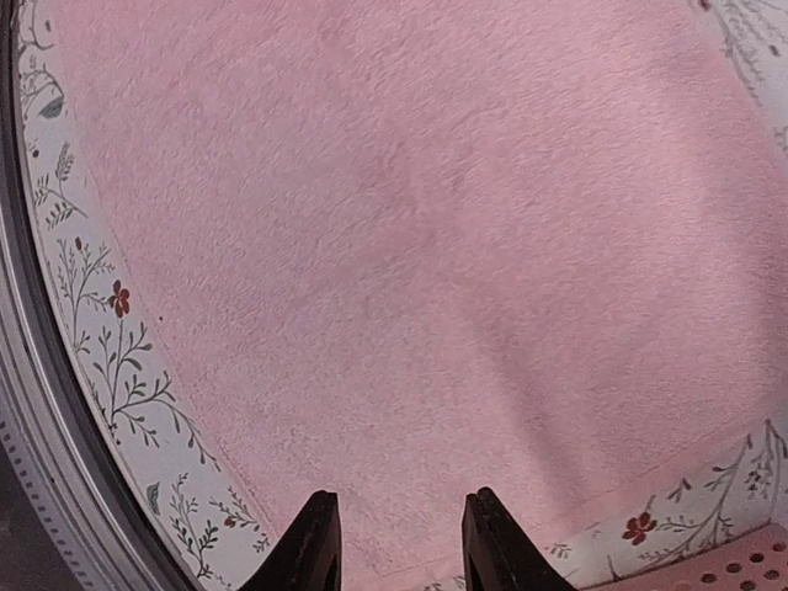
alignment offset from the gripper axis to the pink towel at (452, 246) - 2.1 cm to the right / 3.4 cm up.
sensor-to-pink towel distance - 16.2 cm.
